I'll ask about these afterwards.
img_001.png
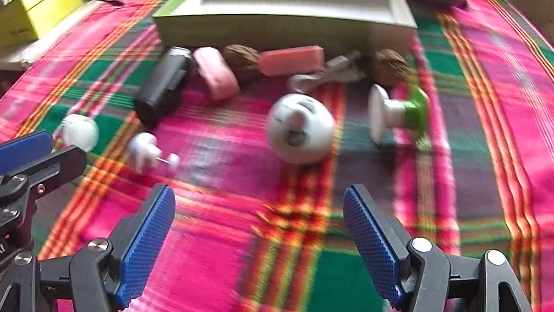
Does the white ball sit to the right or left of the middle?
left

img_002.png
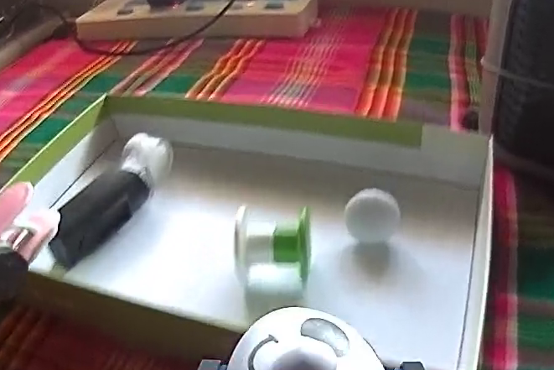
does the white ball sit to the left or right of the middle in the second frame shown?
right

